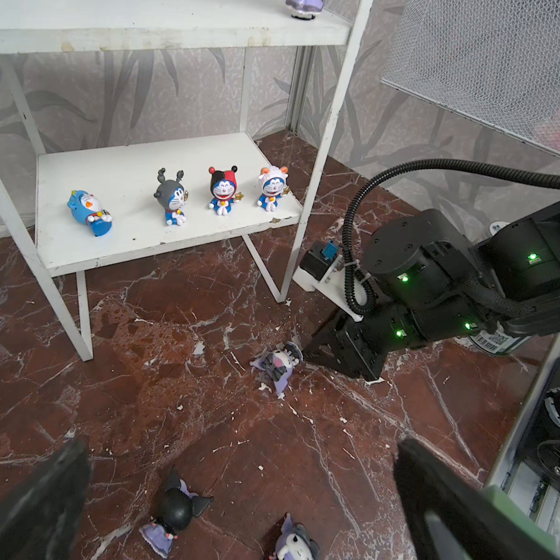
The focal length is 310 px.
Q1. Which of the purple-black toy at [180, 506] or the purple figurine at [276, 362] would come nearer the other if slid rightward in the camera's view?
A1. the purple-black toy

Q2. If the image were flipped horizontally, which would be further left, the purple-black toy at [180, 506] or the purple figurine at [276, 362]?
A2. the purple figurine

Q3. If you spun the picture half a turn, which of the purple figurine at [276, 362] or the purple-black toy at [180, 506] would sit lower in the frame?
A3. the purple figurine

